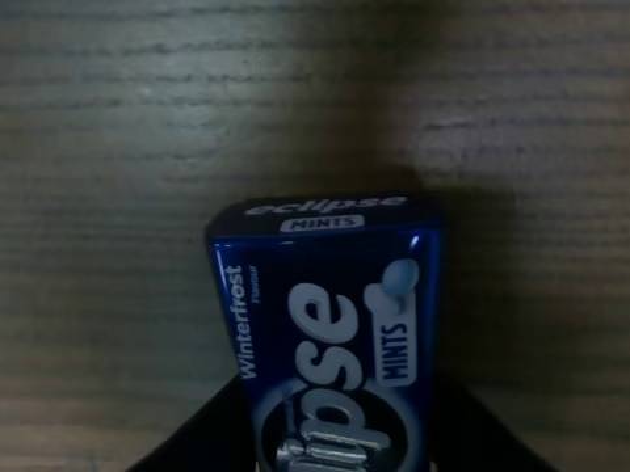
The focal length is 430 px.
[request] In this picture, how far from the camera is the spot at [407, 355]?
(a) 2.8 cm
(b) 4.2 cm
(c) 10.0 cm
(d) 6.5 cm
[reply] d
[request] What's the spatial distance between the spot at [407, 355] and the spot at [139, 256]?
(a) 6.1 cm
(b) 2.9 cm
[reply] a
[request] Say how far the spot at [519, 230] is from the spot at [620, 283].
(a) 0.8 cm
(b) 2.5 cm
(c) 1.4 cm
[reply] b
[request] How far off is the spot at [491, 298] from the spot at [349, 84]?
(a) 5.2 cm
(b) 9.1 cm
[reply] a
